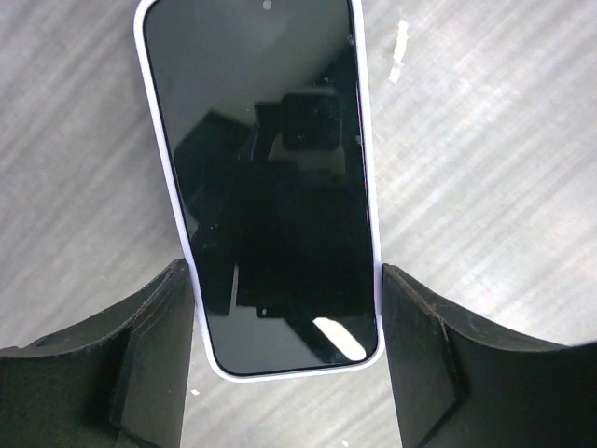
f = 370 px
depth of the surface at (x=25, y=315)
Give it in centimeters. roughly 16.4 centimeters
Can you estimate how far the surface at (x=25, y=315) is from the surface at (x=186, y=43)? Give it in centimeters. roughly 14.0 centimeters
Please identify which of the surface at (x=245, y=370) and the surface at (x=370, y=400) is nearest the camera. the surface at (x=245, y=370)
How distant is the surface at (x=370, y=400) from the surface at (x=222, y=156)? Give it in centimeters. roughly 16.9 centimeters
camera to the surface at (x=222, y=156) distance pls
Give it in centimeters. roughly 12.8 centimeters
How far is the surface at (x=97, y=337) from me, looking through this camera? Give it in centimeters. roughly 7.5 centimeters
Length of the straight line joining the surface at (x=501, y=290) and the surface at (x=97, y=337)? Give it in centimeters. roughly 19.4 centimeters
